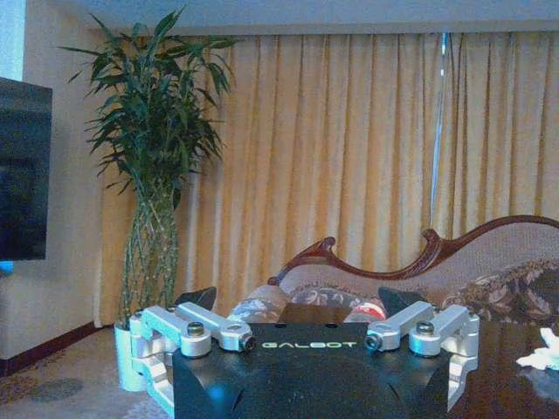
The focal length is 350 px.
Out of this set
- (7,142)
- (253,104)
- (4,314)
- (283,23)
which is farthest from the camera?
(253,104)

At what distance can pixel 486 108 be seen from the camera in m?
2.366

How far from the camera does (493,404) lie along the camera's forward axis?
1.401ft

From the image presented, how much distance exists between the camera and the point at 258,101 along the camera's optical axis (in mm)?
2539

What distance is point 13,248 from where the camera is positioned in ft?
5.713

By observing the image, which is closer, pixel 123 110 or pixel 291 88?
pixel 123 110

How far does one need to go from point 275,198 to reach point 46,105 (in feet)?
4.876

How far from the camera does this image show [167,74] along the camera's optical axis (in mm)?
2019

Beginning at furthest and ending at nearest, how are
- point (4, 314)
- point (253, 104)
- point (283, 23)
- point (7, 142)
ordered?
point (253, 104), point (283, 23), point (4, 314), point (7, 142)

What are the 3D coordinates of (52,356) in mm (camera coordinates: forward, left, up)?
(2219, 1492, -931)

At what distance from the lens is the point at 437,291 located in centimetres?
177.6

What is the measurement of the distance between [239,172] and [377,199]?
102.1cm

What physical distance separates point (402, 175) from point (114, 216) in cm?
218.0

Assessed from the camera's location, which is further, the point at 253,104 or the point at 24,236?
the point at 253,104

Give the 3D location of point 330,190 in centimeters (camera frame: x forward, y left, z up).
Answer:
(246.3, -35.2, 16.8)

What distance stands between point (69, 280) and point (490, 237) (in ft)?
8.855

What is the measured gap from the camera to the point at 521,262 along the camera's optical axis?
1.697 m

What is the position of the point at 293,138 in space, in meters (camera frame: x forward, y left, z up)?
(2.509, -0.085, 0.554)

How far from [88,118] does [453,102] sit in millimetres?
2595

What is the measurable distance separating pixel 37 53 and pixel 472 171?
289.2 cm

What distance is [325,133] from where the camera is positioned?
247.7 cm

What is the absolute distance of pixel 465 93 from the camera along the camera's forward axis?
2.378 m

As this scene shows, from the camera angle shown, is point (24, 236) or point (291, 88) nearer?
point (24, 236)
